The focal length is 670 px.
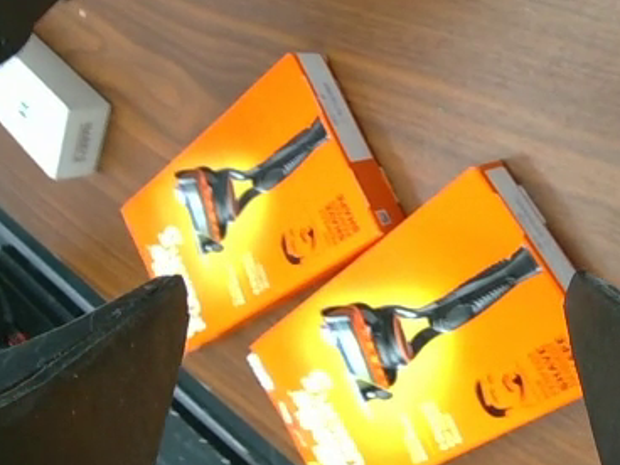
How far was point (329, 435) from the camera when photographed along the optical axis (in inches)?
13.74

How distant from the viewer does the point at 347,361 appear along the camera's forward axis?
1.085 feet

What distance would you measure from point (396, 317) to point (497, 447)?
0.262 ft

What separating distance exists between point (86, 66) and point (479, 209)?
1.061 feet

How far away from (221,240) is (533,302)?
0.184m

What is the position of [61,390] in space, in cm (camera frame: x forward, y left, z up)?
(9.6, 3.4, -2.2)

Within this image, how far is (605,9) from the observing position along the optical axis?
239 mm

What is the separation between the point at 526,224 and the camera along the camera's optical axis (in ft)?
0.849

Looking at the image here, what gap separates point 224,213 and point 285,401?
10.8 centimetres

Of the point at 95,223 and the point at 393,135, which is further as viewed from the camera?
the point at 95,223

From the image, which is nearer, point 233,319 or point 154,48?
point 233,319

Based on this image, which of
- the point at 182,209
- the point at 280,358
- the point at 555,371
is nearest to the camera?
the point at 555,371

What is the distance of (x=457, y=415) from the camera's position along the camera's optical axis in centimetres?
29.2

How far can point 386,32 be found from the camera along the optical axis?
30.7 centimetres

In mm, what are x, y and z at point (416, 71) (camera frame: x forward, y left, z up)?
(299, -49, 74)

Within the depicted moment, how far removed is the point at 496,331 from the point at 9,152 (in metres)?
0.454

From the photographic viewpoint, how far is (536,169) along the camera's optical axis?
270mm

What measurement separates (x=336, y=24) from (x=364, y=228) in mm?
103

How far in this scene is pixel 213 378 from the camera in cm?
44.4

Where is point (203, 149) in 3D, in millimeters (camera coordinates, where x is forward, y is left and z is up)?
(373, 58, 46)

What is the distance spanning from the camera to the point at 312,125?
316 mm

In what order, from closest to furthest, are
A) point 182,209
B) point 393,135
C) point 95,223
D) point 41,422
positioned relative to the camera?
point 41,422
point 393,135
point 182,209
point 95,223

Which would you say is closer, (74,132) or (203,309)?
(203,309)
